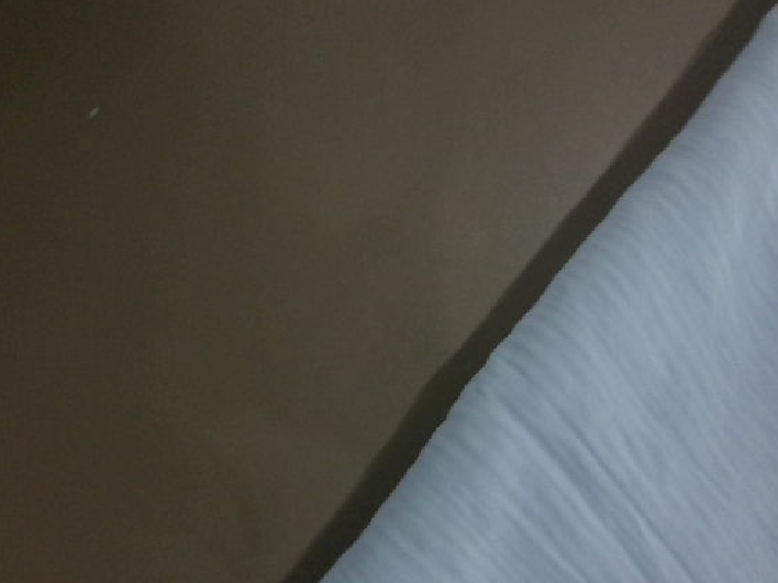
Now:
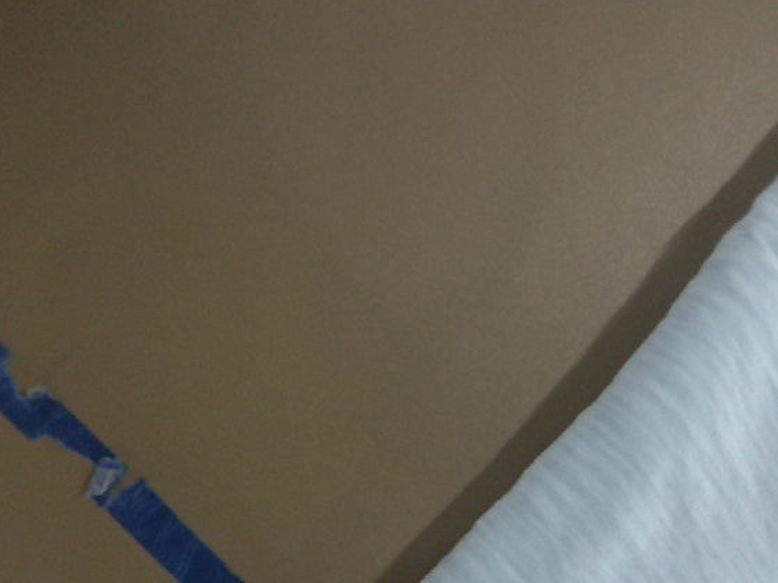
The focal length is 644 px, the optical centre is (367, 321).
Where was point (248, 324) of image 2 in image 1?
[7, 505]
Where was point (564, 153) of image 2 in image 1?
[314, 324]
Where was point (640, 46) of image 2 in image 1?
[383, 225]
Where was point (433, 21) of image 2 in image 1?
[182, 219]
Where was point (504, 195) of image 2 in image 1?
[258, 367]
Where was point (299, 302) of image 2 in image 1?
[58, 480]
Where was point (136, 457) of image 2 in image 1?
out of view
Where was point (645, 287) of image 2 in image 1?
[399, 436]
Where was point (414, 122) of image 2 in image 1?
[167, 309]
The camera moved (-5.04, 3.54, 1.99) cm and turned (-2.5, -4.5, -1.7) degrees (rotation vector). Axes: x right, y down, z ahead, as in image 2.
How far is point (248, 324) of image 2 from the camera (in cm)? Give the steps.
In image 1: (7, 505)
Lens distortion: small
Corrected for the turn = (7, 505) rotated by (2.5, 4.5, 1.7) degrees = (70, 459)
Disparity in x = 70 − 248 = -178 px
Pixels from centre = 70 − 367 = -297 px
Depth = (focal length × move right − pixels from centre × move ahead) ÷ disparity = (644 × (-5.04) − (-297) × 1.99) ÷ (-178) = (-3245.76 − (-591.03)) ÷ (-178) = -2654.73 ÷ (-178) = 14.9 cm
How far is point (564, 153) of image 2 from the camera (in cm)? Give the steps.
In image 1: (314, 324)
Lens distortion: small
Corrected for the turn = (314, 324) rotated by (2.5, 4.5, 1.7) degrees = (365, 295)
Disparity in x = 365 − 564 = -199 px
Pixels from centre = 365 − 367 = -2 px
Depth = (focal length × move right − pixels from centre × move ahead) ÷ disparity = (644 × (-5.04) − (-2) × 1.99) ÷ (-199) = (-3245.76 − (-3.98)) ÷ (-199) = -3241.78 ÷ (-199) = 16.3 cm
